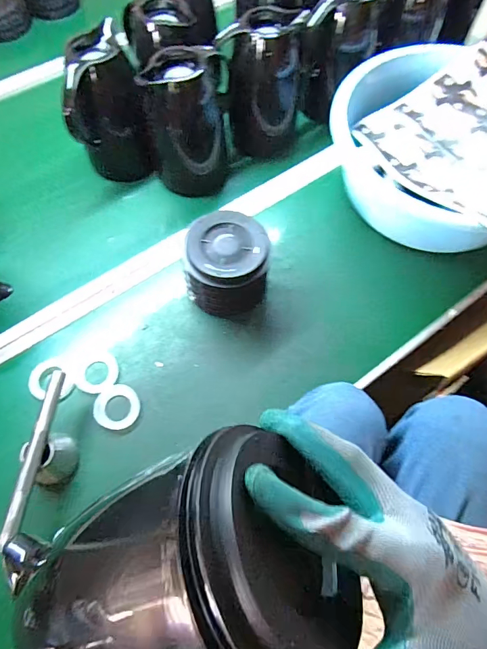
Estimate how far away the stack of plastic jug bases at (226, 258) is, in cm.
58.8
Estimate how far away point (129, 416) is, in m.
0.55
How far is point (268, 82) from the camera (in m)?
0.63
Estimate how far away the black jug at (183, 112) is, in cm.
65.3
